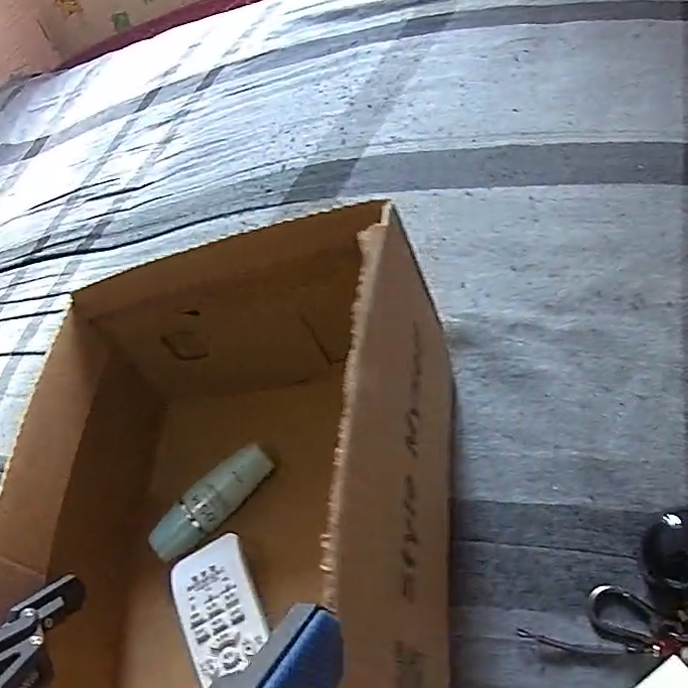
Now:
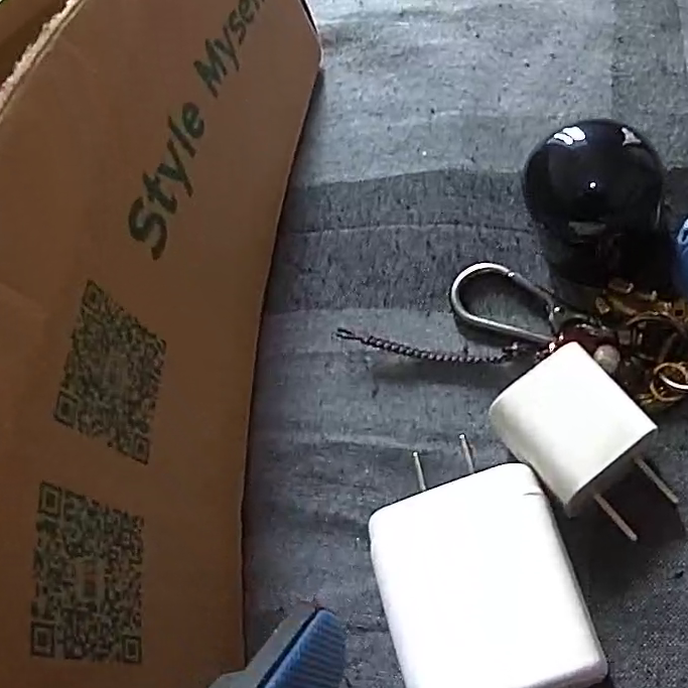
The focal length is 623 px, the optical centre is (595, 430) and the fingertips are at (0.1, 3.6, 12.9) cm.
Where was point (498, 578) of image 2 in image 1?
out of view
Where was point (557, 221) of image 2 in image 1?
[660, 576]
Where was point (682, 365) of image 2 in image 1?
out of view
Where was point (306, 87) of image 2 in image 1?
[448, 399]
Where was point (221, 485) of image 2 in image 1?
out of view
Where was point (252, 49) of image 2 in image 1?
[424, 397]
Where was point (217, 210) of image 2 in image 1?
[426, 545]
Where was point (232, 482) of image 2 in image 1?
out of view
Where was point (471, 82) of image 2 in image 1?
[583, 421]
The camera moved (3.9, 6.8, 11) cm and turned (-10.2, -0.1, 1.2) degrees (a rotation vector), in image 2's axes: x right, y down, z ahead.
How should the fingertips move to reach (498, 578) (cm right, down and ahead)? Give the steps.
Same point in image 1: out of view, so can't triangulate
Depth ≈ 12.4 cm
Right of the camera = (x - centre x) · depth / focal length = (498 - 595) · 12.4 / 623 = -1.9 cm
Down from the camera = (y - centre y) · depth / focal length = (578 - 430) · 12.4 / 623 = 2.9 cm
From the fingertips = (right, down, depth) - fingertips = (-1.9, 2.9, 12.4) - (0.1, 3.6, 12.9) = (-2.0, -0.7, -0.5) cm
Between the fingers? maybe
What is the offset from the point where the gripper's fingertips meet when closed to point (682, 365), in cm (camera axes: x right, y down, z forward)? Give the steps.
Same point in image 1: out of view, so can't triangulate
Depth ≈ 16.0 cm
Right of the camera = (x - centre x) · depth / focal length = (682 - 595) · 16.0 / 623 = 2.2 cm
Down from the camera = (y - centre y) · depth / focal length = (365 - 430) · 16.0 / 623 = -1.7 cm
From the fingertips = (right, down, depth) - fingertips = (2.2, -1.7, 16.0) - (0.1, 3.6, 12.9) = (2.1, -5.3, 3.1) cm
Between the fingers? no
